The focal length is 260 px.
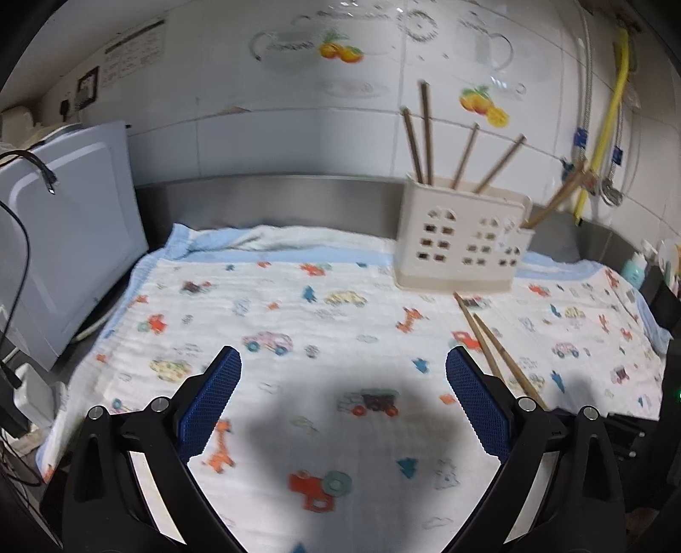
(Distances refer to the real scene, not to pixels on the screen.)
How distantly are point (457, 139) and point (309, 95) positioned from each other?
24.7cm

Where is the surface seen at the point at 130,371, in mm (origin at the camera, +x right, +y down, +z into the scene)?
(-224, 102, 194)

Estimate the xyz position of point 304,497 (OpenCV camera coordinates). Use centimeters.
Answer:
(-2.7, 15.8, 13.5)

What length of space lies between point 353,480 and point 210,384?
143 millimetres

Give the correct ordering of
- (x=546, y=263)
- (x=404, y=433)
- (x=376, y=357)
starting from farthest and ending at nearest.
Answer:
(x=546, y=263)
(x=376, y=357)
(x=404, y=433)

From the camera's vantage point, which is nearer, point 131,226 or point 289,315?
point 289,315

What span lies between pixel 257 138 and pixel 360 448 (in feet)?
1.41

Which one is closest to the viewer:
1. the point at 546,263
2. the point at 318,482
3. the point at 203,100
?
the point at 318,482

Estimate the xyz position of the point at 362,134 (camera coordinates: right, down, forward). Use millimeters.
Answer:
(30, -218, 365)

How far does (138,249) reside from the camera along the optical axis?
1.153 feet

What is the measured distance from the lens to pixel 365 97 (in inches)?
12.99

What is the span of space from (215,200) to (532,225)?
0.48 m

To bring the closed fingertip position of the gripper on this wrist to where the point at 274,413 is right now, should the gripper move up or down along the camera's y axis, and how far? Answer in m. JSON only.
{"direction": "down", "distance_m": 0.081}

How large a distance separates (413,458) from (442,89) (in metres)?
0.47

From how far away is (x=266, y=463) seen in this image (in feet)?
0.51

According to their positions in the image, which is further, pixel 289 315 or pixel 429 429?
pixel 289 315

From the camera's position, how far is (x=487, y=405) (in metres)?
0.07

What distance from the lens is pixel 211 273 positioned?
348mm

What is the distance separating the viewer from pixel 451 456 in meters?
0.16

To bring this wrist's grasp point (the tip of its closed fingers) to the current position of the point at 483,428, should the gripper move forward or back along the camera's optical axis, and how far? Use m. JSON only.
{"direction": "back", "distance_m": 0.061}

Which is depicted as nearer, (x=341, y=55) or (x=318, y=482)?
(x=318, y=482)

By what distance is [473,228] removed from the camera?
286 millimetres

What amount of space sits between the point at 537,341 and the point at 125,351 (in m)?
0.50

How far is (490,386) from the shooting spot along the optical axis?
0.08 meters

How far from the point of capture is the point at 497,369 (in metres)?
0.23

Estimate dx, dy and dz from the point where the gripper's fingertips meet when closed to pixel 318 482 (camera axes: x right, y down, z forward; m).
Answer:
(-0.018, 0.116, 0.016)

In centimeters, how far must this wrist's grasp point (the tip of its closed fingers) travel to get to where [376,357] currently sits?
13.4
